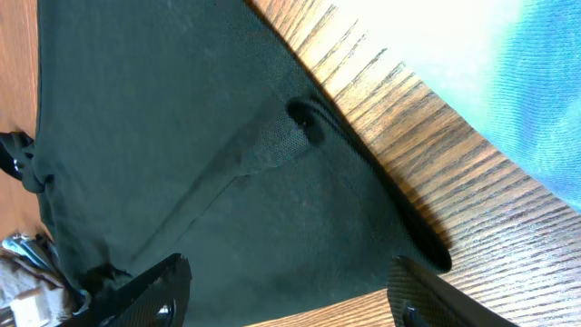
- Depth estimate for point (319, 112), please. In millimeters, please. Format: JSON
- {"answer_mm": 141}
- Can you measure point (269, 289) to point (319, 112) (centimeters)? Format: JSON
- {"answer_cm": 14.8}
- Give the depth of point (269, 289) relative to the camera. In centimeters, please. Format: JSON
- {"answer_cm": 22.3}
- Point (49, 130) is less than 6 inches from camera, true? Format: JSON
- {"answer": false}
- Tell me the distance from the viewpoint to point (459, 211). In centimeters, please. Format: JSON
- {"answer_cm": 12.2}
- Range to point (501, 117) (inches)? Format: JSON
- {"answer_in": 3.4}
